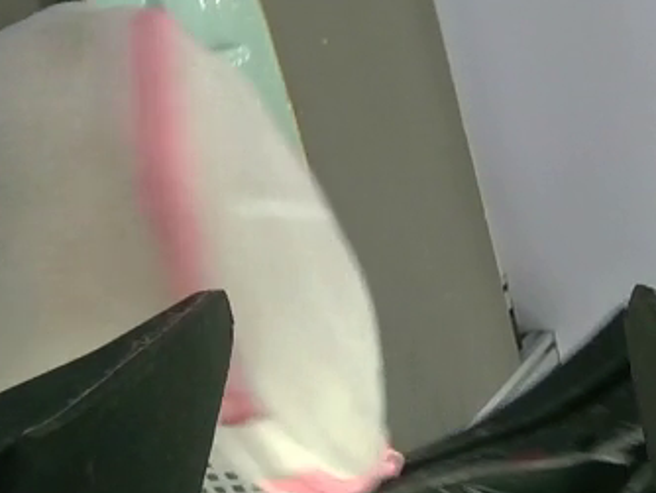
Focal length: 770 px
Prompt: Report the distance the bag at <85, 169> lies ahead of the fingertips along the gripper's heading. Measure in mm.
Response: 39 millimetres

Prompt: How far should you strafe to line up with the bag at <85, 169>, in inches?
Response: left by 3.1 inches

